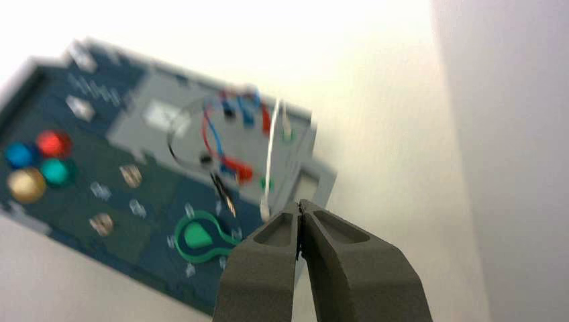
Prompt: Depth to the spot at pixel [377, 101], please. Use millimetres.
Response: approx. 346 mm

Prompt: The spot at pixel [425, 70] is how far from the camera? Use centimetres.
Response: approx. 35.9 cm

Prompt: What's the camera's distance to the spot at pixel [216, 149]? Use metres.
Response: approx. 0.307 m

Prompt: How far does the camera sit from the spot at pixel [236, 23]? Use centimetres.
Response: approx. 39.4 cm

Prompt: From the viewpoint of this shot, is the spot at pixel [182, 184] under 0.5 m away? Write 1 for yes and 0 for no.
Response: 1

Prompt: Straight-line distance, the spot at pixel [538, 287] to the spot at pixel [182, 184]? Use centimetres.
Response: approx. 36.1 cm

